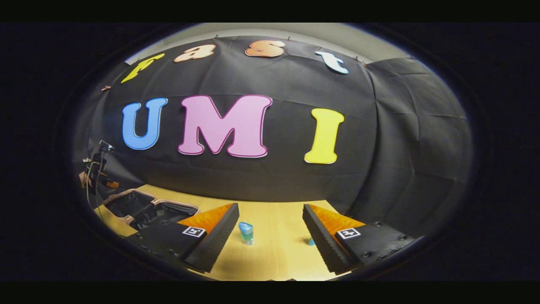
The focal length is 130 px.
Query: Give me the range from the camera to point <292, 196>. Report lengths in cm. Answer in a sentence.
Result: The camera is separated from point <292, 196> by 59.4 centimetres.
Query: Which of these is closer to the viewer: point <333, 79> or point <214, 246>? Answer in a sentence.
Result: Weighing point <333, 79> against point <214, 246> for camera distance, the nearer is point <214, 246>.
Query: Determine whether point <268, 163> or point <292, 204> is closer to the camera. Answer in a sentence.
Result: Weighing point <268, 163> against point <292, 204> for camera distance, the nearer is point <268, 163>.
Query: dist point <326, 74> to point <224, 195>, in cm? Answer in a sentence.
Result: As the crow flies, point <326, 74> to point <224, 195> is 82.5 centimetres.
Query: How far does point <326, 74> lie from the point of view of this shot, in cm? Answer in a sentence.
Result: The camera depth at point <326, 74> is 40.5 centimetres.
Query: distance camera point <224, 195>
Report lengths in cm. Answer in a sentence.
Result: Relative to the camera, point <224, 195> sits at a depth of 55.9 centimetres.
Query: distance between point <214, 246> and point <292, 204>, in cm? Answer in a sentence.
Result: As the crow flies, point <214, 246> to point <292, 204> is 57.8 centimetres.
